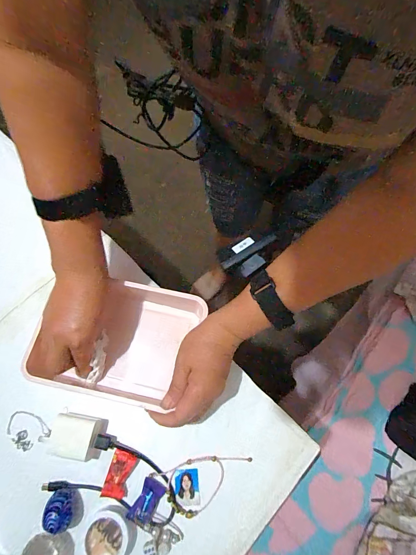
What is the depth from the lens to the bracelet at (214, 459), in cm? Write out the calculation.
Opposite edges: (174, 510), (250, 457)
True span across the view ≈ 10.8 cm
Span in pixels = √((250 - 174)² + (510 - 457)²) = 93 px
Focal length ≈ 300 px
Distance = focal length × true span / span in pixels = 300 × 10.8 / 93 = 34.8 cm
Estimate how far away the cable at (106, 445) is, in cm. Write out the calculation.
Opposite edges: (49, 482), (166, 524)
True span across the view ≈ 14.4 cm
Span in pixels = √((166 - 49)² + (524 - 482)²) = 124 px
Distance = focal length × true span / span in pixels = 300 × 14.4 / 124 = 34.8 cm
